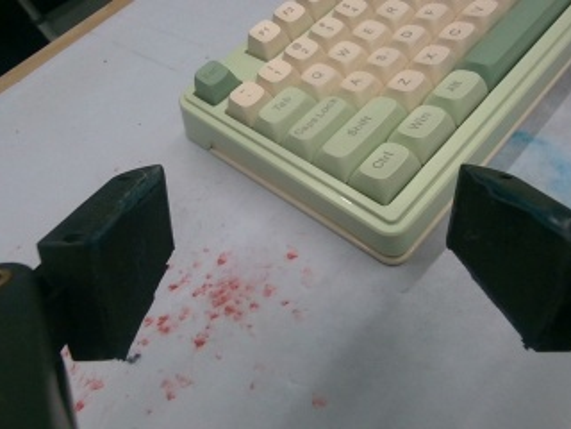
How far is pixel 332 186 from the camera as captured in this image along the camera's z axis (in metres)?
0.149

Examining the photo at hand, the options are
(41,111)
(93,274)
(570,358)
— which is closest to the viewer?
(93,274)

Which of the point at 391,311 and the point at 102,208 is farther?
the point at 391,311

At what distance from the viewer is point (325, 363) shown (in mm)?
134

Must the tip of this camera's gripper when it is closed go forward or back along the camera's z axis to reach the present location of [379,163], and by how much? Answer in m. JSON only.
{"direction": "forward", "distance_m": 0.034}

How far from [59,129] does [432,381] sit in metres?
0.287

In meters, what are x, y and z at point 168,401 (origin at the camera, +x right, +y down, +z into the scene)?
(-0.043, 0.068, 0.142)

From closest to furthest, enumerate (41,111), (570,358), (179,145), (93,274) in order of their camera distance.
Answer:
(93,274), (570,358), (179,145), (41,111)

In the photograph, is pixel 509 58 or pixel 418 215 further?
pixel 509 58

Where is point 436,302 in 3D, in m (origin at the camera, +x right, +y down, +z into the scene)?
(0.053, 0.031, 0.136)

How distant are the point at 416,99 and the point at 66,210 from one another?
0.645 ft

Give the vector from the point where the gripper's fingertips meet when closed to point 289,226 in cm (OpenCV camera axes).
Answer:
(-0.4, 1.0, 6.5)

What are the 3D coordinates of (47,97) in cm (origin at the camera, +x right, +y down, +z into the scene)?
(-19.4, -9.5, 31.6)

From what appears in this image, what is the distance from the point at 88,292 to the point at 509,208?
0.086 m

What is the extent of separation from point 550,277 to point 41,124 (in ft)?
1.086

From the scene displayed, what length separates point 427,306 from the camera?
136 millimetres

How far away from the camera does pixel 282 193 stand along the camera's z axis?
0.180 m

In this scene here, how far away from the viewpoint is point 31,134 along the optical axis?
28.8 centimetres

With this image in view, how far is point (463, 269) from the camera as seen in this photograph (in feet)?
0.459

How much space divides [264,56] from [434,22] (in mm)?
84

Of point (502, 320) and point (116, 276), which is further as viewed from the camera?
point (502, 320)

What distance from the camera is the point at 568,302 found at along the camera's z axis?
72 mm

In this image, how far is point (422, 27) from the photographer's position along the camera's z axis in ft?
0.587

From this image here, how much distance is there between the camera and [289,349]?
141mm

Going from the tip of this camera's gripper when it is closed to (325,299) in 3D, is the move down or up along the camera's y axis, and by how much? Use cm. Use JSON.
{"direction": "down", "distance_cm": 3.7}

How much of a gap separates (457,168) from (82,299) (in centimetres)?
12.7

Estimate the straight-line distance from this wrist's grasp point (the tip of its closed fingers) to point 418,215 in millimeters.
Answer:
50
